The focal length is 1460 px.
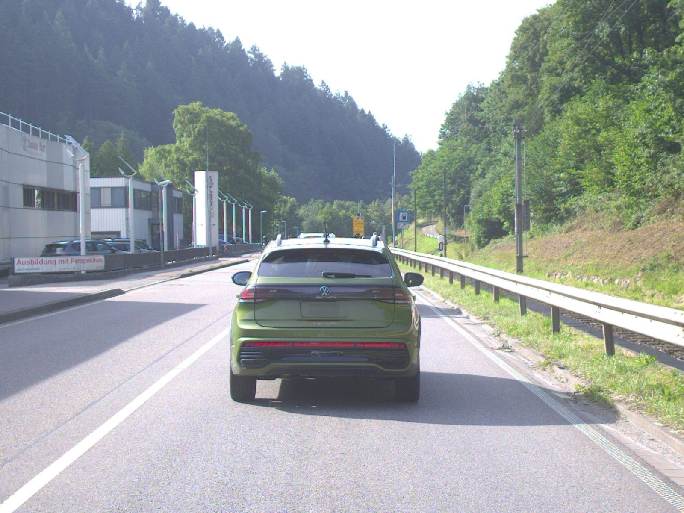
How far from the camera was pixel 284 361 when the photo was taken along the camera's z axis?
12.2 m

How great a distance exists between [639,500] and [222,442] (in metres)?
3.50

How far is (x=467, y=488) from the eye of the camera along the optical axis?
8813 mm

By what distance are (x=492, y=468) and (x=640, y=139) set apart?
6062 cm

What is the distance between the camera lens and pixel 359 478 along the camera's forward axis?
9248mm

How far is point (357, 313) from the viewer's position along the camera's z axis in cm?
1232

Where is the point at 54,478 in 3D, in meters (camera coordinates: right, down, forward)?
(-1.79, 1.38, 9.15)

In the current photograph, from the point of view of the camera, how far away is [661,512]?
8185 millimetres

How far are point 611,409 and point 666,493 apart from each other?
4245 millimetres

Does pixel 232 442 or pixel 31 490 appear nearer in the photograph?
pixel 31 490

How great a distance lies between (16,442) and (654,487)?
4.60 metres

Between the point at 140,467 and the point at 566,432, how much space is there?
12.0 ft

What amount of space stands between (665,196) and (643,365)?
168 ft

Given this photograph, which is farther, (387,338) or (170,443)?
(387,338)

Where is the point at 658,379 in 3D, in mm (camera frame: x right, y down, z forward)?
(3008, 1167, 13934)

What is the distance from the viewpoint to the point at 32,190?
72943mm

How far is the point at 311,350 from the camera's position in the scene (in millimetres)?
12196

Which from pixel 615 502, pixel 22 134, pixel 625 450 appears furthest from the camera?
pixel 22 134

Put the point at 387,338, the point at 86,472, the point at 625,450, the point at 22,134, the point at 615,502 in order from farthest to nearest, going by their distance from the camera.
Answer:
the point at 22,134, the point at 387,338, the point at 625,450, the point at 86,472, the point at 615,502

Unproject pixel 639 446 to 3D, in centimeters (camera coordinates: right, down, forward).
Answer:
(220, 139, 1081)

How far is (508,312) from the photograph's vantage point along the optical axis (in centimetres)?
2647

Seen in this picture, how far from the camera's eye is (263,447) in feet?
34.7

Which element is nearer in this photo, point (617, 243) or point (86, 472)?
point (86, 472)
